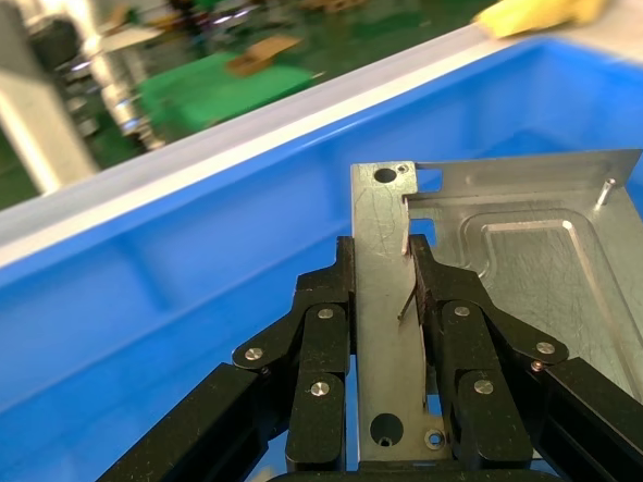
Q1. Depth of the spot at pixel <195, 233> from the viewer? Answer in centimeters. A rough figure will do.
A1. 27 centimeters

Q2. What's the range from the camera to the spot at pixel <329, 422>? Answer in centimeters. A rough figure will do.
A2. 9 centimeters

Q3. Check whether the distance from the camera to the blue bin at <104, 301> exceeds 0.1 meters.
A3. yep

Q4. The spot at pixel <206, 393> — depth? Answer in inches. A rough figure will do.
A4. 4 inches

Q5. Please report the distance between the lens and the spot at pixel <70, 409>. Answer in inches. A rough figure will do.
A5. 10 inches

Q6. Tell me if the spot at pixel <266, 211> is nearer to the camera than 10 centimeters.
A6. nope

